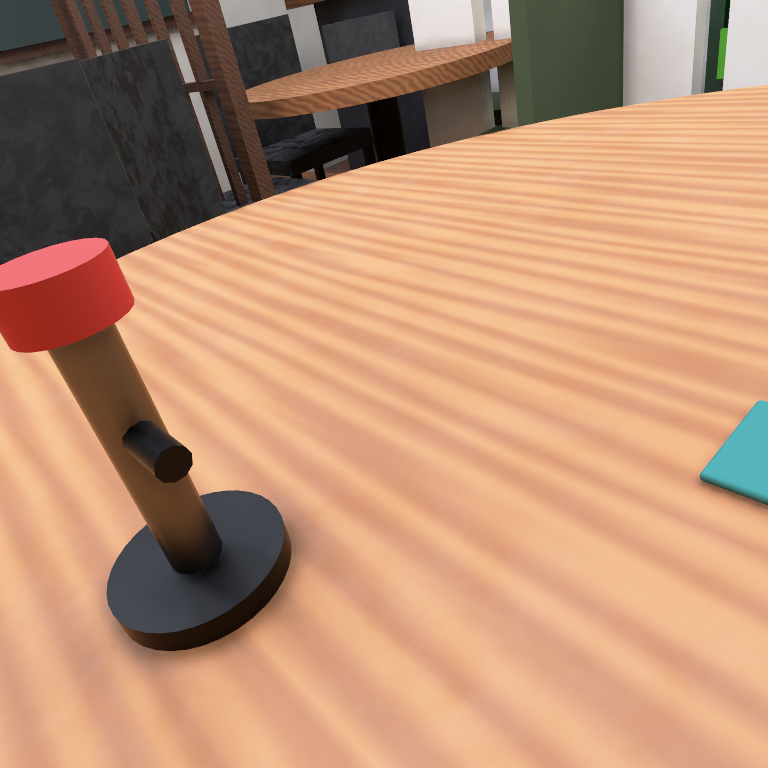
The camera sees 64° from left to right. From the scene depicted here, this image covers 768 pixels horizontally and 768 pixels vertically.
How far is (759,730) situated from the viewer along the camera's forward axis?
0.498 ft

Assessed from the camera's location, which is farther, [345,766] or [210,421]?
[210,421]

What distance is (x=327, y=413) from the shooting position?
310mm

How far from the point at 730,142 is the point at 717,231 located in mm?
211

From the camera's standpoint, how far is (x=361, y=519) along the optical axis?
0.793 ft

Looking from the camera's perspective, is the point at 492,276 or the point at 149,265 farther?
the point at 149,265

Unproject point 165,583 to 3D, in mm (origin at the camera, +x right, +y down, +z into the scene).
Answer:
(-79, 72, 220)

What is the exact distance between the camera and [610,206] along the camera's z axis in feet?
1.551

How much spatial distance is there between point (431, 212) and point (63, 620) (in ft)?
1.428

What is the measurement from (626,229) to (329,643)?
14.03 inches

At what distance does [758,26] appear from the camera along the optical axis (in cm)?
146.5

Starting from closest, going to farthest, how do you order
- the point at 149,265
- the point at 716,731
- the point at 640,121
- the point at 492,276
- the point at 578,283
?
1. the point at 716,731
2. the point at 578,283
3. the point at 492,276
4. the point at 149,265
5. the point at 640,121

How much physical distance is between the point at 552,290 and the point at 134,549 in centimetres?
27.2

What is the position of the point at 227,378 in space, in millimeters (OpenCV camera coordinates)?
(-94, -3, 363)

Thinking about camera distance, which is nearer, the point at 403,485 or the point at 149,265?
the point at 403,485

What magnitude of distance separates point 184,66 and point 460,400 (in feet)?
12.415

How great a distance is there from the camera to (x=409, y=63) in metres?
1.905

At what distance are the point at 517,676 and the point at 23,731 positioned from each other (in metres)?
0.156

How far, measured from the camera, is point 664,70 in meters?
1.662

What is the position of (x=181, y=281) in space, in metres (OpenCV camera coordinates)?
(-0.176, -0.089, 0.529)

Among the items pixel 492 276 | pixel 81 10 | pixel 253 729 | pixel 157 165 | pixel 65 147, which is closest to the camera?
pixel 253 729

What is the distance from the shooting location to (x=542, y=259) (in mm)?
415

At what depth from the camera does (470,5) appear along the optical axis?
6.492ft
